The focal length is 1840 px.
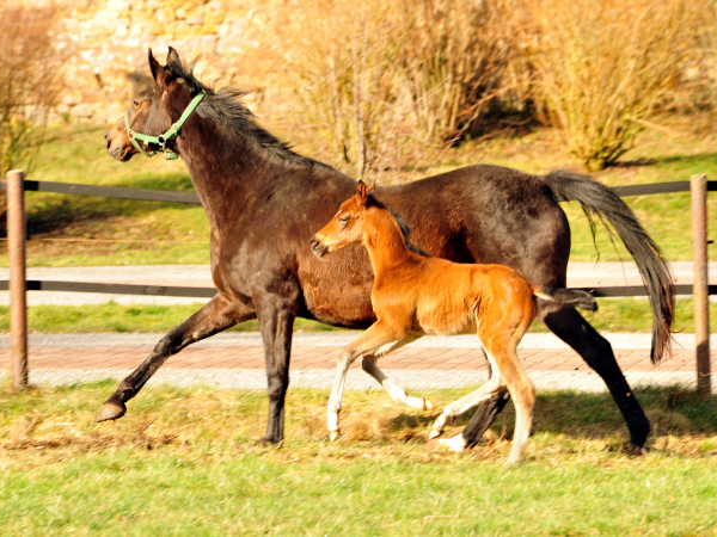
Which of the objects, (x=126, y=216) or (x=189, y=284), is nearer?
(x=189, y=284)

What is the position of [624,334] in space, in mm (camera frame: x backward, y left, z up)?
(-18977, -2740, -683)

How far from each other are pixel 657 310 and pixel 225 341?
8739 millimetres

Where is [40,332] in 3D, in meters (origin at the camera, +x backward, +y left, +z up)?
(-20.42, 3.53, -0.71)

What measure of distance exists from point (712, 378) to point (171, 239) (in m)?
19.7

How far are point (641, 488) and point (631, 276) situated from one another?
1655cm

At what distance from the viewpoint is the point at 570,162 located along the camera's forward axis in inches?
1502

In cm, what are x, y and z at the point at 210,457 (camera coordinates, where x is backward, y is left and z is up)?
(-1041, 83, -107)

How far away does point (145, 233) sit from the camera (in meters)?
34.1

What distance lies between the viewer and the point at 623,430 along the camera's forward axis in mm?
12261

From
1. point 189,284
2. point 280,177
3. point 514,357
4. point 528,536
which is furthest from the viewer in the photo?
point 189,284

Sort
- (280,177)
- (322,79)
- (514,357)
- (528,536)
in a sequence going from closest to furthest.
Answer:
(528,536)
(514,357)
(280,177)
(322,79)

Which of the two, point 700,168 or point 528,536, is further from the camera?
point 700,168

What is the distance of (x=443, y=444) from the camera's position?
11.3m

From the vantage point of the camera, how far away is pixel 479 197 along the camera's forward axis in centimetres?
1150

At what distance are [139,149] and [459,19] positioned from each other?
26.6m

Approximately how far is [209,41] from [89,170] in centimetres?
837

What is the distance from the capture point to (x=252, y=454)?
34.4ft

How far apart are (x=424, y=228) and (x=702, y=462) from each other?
239cm

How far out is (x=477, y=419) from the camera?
11584 millimetres

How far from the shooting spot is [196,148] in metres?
12.1

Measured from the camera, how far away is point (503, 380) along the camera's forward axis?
10.2m

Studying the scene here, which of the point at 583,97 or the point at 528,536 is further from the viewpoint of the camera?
the point at 583,97
